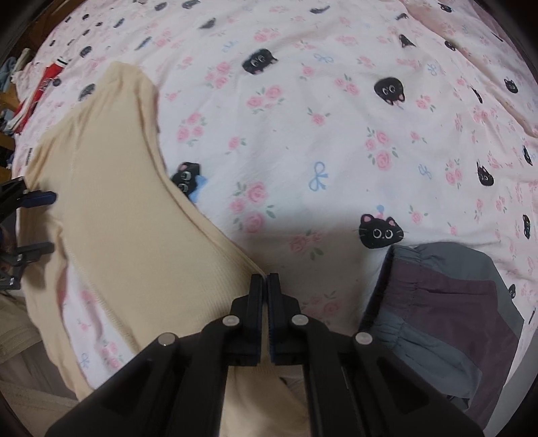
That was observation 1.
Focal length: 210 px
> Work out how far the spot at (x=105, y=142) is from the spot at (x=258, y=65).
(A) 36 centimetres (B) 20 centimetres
B
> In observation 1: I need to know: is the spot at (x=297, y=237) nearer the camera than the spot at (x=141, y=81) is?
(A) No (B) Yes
B
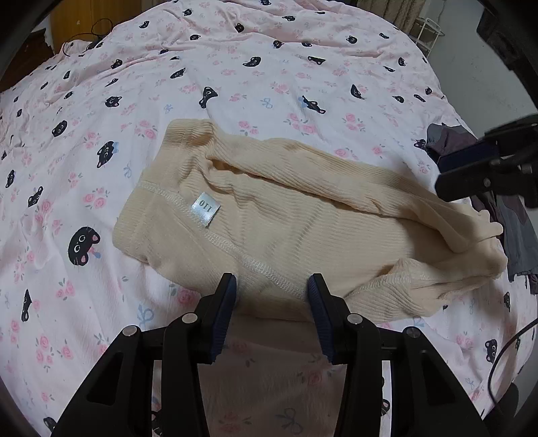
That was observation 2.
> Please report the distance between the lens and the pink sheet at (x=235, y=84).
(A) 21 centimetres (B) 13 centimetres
A
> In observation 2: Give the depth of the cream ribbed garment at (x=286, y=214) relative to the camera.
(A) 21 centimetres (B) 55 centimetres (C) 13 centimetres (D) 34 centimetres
C
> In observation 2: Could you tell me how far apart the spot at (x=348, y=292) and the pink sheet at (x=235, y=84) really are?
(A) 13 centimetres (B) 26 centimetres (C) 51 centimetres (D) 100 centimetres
B
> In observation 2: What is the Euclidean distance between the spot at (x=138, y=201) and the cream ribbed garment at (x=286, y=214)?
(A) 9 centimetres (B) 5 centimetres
A
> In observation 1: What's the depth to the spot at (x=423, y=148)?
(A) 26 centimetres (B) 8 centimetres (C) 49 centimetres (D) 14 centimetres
D
